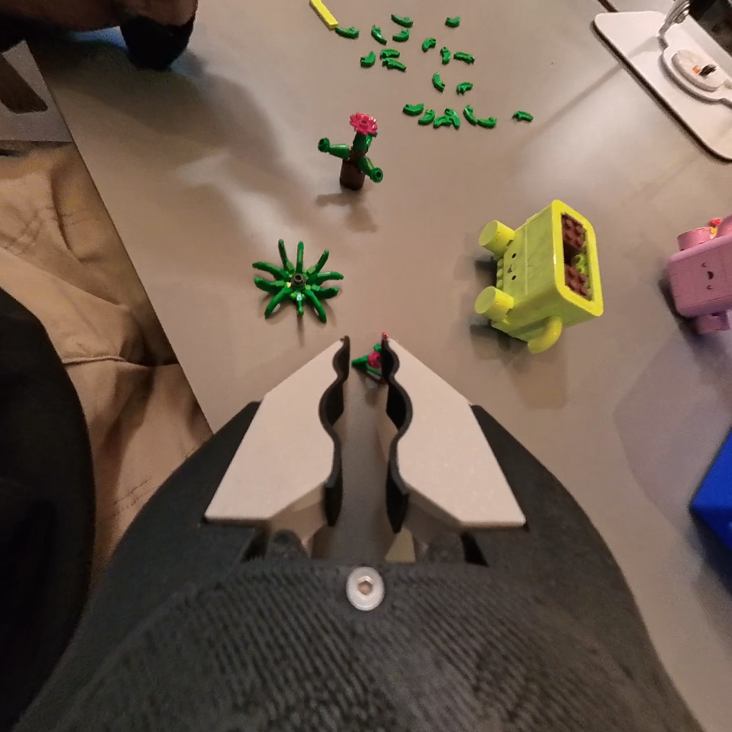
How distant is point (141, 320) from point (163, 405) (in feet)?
0.185

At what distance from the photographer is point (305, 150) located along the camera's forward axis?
20.4 centimetres

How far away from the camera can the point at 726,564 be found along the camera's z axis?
172 mm

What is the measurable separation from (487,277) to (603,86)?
30.1 cm

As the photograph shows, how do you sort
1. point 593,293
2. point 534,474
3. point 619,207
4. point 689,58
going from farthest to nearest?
point 689,58 → point 619,207 → point 593,293 → point 534,474

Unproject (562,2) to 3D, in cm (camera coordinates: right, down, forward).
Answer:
(22.3, -41.3, 36.3)

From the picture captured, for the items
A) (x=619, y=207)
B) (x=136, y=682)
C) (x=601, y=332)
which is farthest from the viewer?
(x=619, y=207)

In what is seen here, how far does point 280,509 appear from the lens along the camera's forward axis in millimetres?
65

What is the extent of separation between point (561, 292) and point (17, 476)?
0.237 meters

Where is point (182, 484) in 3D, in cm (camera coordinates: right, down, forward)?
(-4.1, 2.6, 7.0)

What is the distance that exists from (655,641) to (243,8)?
0.463 m

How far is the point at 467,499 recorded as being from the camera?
67 mm

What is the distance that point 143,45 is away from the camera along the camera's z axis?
0.186m

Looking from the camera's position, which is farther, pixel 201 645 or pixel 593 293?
pixel 593 293

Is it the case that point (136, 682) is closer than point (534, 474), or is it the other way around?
point (136, 682)

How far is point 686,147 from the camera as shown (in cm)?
31.7

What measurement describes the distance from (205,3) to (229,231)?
0.196 m

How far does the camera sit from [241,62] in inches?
8.53

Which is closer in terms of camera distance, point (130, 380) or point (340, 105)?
point (130, 380)

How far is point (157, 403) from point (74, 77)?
0.192 meters

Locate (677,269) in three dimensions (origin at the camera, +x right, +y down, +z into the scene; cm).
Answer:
(22.1, -6.8, 22.5)

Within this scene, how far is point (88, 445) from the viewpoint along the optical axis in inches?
5.43

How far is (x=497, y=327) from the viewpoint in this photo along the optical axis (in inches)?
7.16
